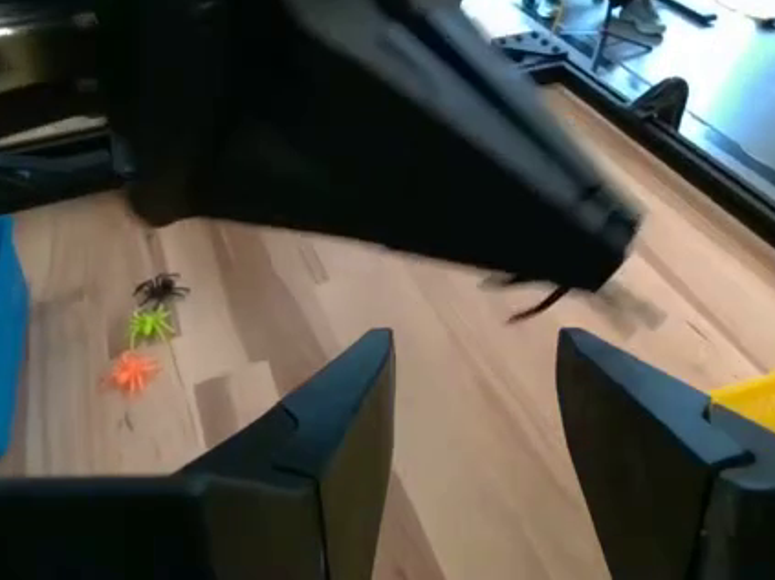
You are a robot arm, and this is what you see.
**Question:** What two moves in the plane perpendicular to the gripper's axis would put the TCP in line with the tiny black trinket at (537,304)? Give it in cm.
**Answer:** right: 5.8, down: 11.4

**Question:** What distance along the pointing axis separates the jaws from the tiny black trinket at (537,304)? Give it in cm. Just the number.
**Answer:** 25.7

